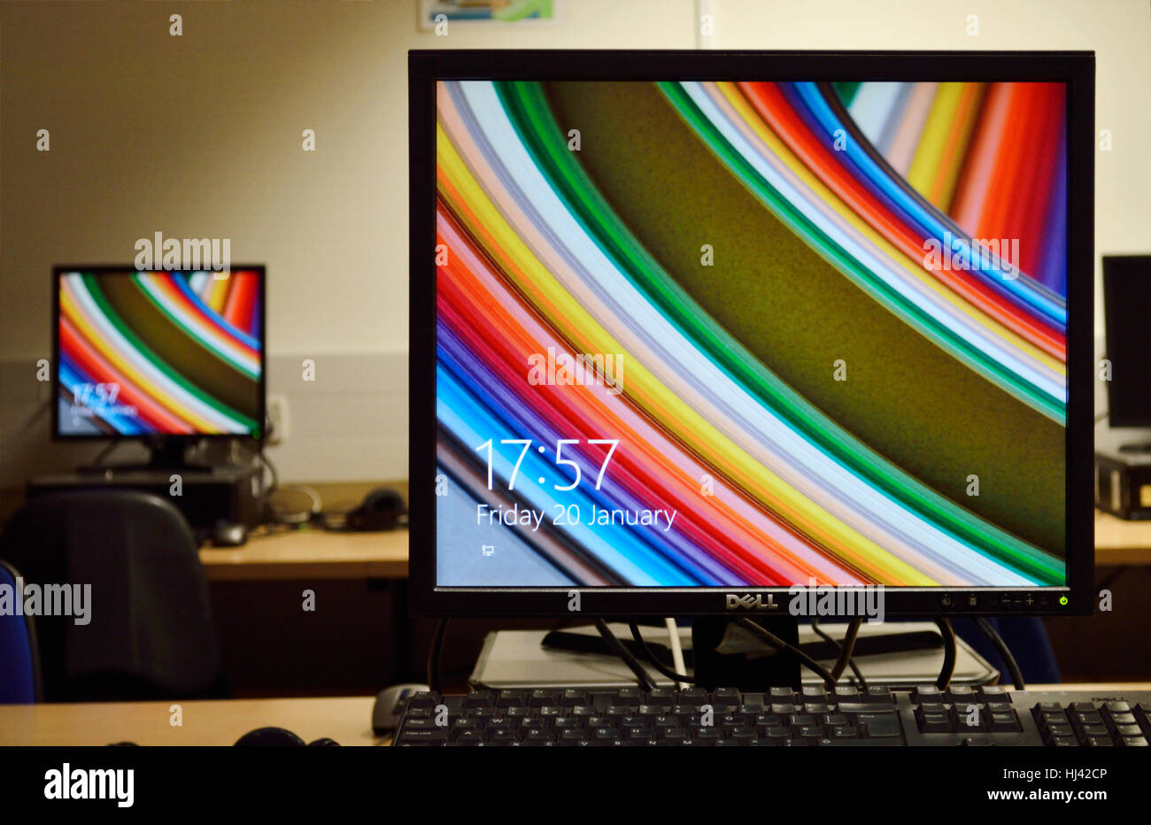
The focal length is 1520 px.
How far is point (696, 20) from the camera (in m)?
2.72
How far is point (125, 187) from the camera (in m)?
2.73
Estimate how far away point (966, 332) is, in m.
1.00
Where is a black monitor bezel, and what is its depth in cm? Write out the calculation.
Position in the image: (748, 68)
Edges: (413, 335), (1093, 289)
Span in the image = sqrt((1093 - 413)^2 + (335 - 289)^2) = 682 px
Physical span ≈ 44.6 cm
Distance = focal length * physical span / span in the image = 1520 * 44.6 / 682 = 99.4 cm
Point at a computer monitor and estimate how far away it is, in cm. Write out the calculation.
Position in the image: (749, 332)
Edges: (413, 332), (1090, 332)
Span in the image = 1090 - 413 = 677 px
Physical span ≈ 44.5 cm
Distance = focal length * physical span / span in the image = 1520 * 44.5 / 677 = 99.9 cm
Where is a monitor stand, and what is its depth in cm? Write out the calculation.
Position in the image: (156, 461)
Edges: (76, 471), (211, 467)
Span in the image = sqrt((211 - 76)^2 + (471 - 467)^2) = 135 px
Physical span ≈ 21.4 cm
Distance = focal length * physical span / span in the image = 1520 * 21.4 / 135 = 240.9 cm
